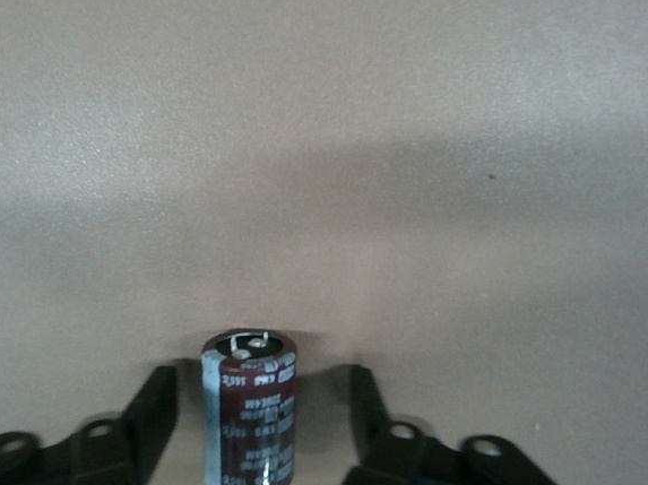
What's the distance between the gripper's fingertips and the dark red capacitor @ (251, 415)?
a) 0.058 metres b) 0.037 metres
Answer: b)
